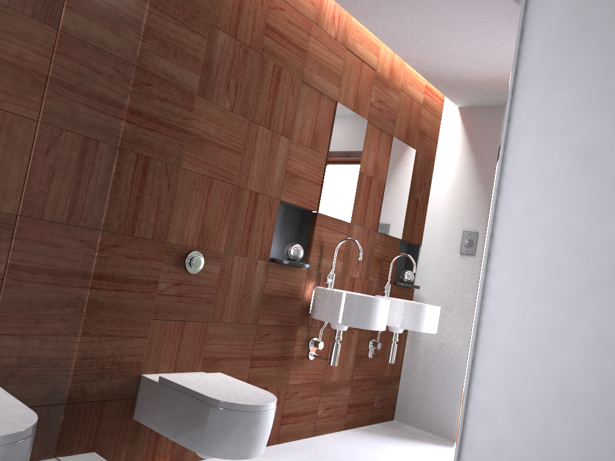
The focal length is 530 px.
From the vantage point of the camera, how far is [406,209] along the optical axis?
3.88 feet

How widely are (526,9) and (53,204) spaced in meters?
1.55

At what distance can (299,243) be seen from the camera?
4.46 feet

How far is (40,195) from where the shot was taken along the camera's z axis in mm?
1785

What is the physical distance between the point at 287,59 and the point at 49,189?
37.0 inches

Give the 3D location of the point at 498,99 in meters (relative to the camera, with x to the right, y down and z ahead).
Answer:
(0.39, -0.27, 1.09)

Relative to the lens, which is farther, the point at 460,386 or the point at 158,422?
the point at 158,422

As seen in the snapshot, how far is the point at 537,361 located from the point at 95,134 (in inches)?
63.7

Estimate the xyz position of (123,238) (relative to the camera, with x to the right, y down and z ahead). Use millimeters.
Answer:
(-645, 28, 1866)

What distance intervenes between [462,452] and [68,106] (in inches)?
63.9

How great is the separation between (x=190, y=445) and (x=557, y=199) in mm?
1139

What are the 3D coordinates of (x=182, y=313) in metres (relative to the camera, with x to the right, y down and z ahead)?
(-0.38, 0.25, 1.60)

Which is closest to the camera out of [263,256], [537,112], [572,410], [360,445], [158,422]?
[572,410]

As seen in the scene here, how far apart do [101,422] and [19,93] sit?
1.10m

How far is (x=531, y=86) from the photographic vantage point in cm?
108

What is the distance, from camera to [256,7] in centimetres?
163

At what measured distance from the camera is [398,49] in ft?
4.17

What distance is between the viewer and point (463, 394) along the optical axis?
1.04 m

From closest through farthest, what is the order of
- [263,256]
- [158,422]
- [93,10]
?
[263,256] < [158,422] < [93,10]

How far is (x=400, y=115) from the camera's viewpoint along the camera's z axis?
4.05ft

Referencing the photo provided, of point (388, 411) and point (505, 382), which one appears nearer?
point (505, 382)

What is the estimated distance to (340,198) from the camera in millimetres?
1302

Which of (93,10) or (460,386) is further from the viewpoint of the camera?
(93,10)
